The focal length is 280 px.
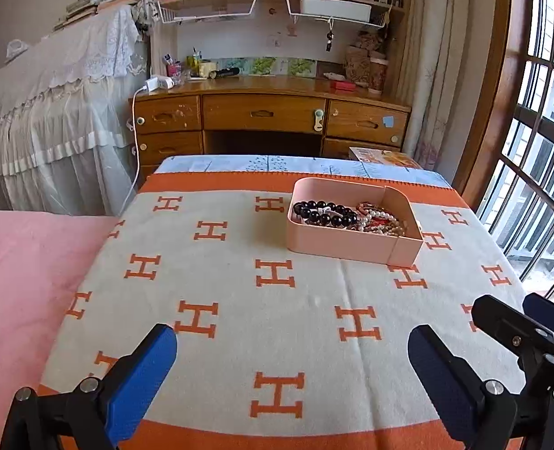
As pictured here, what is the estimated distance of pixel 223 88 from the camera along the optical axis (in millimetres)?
982

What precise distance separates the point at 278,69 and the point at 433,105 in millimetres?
866

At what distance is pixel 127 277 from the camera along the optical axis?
0.314 metres

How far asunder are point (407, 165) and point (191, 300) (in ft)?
2.777

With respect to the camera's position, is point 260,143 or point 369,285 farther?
point 260,143

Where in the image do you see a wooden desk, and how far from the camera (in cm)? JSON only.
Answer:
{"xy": [273, 111], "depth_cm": 102.0}

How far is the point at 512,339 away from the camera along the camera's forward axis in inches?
3.42

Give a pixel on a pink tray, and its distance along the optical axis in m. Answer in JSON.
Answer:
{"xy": [336, 243], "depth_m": 0.339}

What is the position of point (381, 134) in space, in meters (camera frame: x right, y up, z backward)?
(0.420, 0.379, -1.032)

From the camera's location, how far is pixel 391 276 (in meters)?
0.328

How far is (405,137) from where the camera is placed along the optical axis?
1022 mm

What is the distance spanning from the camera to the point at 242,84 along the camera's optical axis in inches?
43.02

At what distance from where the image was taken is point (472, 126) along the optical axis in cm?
75.4

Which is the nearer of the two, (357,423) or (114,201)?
(357,423)

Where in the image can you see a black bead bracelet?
(326, 213)

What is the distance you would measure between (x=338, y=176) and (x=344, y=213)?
5.87 inches

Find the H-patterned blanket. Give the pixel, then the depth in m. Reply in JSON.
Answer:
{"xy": [245, 303], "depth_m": 0.293}

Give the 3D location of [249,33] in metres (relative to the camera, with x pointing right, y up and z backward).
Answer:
(-0.162, 1.056, -1.248)

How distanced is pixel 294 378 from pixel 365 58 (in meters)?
1.428

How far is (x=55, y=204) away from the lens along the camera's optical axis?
1.148 metres

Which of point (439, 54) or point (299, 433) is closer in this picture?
point (299, 433)
